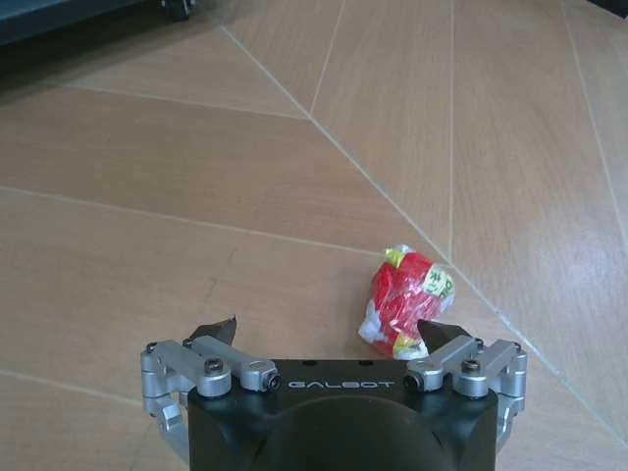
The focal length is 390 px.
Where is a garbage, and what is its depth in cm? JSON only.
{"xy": [405, 299], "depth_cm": 23.8}
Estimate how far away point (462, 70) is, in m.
0.42
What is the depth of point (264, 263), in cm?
29.9
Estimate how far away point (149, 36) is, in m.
0.45
